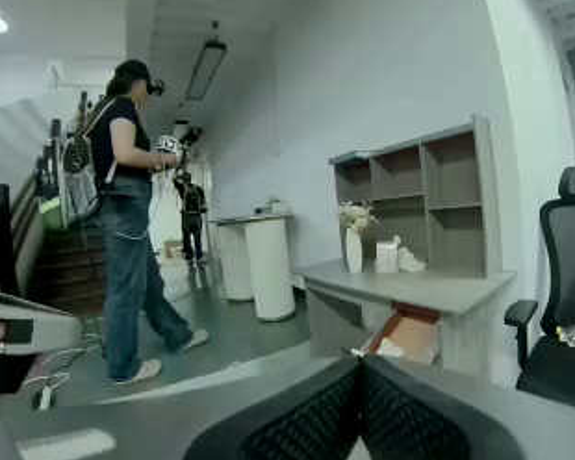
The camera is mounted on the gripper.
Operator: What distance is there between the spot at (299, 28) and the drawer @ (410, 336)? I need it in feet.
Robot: 7.4 feet
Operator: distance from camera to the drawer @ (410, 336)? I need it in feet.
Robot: 2.7 feet
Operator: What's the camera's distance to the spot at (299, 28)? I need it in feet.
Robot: 6.3 feet
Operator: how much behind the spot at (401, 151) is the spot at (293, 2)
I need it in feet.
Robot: 2.7 feet
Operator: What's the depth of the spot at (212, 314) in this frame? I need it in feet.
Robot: 7.4 feet
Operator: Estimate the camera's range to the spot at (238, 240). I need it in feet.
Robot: 8.0 feet
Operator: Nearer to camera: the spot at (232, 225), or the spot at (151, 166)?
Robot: the spot at (151, 166)
